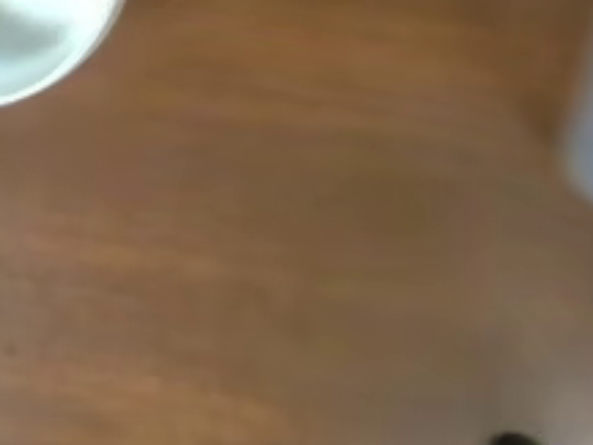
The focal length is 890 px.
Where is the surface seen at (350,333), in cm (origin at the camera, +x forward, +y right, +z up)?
(39.0, 2.1, -4.7)

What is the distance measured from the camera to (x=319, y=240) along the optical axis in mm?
379

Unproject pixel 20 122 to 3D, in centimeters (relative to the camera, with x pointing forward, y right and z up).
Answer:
(35.9, -11.5, 4.2)

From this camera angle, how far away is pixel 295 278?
38.3cm

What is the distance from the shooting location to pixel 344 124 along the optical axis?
0.369m

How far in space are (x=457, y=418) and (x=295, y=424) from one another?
69mm

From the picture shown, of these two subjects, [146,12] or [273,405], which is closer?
[146,12]

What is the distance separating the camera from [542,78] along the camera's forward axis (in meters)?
0.371

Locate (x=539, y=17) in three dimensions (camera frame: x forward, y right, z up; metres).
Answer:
(0.365, 0.093, 0.081)

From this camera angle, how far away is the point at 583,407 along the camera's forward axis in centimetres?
40.3

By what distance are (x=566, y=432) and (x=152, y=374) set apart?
6.98 inches

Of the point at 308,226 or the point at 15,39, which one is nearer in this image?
the point at 15,39

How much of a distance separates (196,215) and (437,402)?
130 millimetres

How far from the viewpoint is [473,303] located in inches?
15.35

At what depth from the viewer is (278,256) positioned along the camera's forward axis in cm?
38.0

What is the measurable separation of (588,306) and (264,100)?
0.519 ft

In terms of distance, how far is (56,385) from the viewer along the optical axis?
0.387m

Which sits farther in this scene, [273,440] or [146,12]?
[273,440]

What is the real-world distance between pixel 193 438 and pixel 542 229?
0.562ft

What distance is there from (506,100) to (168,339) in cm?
17.0

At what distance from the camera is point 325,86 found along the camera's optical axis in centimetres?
36.5
